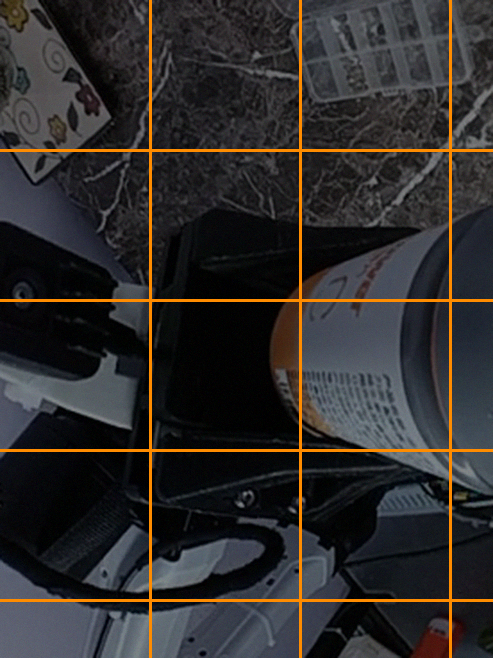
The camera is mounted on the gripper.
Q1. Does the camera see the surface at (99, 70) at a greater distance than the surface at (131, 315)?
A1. yes

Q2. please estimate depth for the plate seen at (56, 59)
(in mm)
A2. 580

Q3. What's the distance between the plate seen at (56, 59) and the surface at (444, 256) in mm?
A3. 602

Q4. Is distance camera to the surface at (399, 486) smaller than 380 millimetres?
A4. no

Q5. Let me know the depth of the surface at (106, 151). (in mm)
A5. 639

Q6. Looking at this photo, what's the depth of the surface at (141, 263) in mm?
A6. 717

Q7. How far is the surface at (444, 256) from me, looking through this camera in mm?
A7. 94

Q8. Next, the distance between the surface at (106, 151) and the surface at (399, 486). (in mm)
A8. 497

